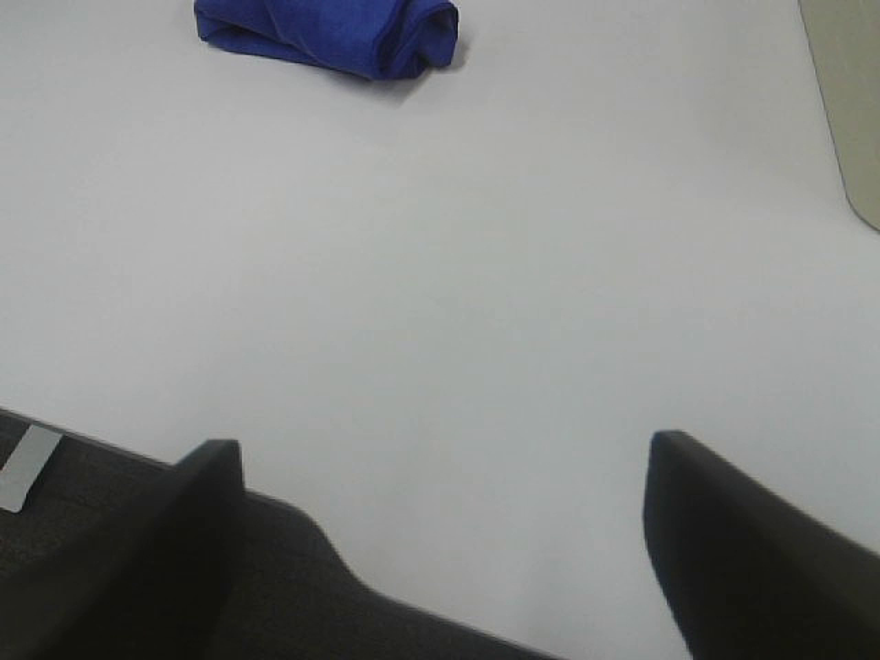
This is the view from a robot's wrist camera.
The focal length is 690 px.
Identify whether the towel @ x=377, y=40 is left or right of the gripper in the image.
left
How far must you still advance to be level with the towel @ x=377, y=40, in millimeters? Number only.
327
